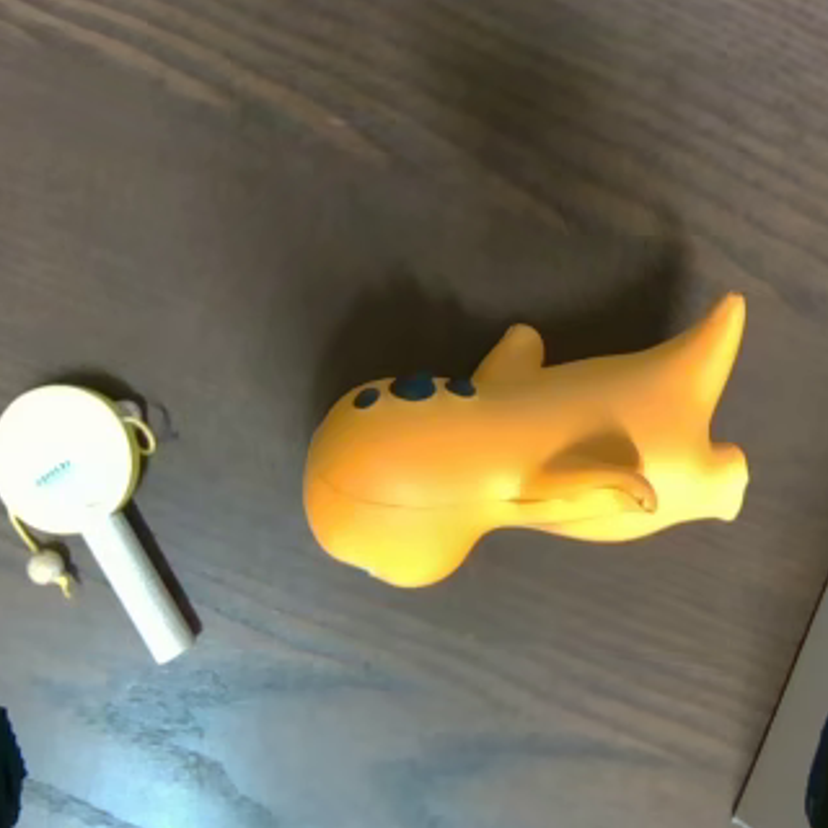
[INFO] viewer distance to the yellow toy: 24.8 centimetres
[INFO] the yellow toy left-right offset from the fingertips: right by 4.8 centimetres
[INFO] the short handle horizontal offset from tool tip: left by 9.8 centimetres
[INFO] the short handle axial distance ahead of gripper: 17.2 centimetres
